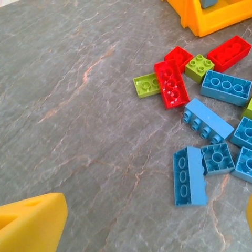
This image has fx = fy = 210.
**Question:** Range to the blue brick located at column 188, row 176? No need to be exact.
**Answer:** 23 centimeters

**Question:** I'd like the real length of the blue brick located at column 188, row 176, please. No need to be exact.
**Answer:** 6 centimeters

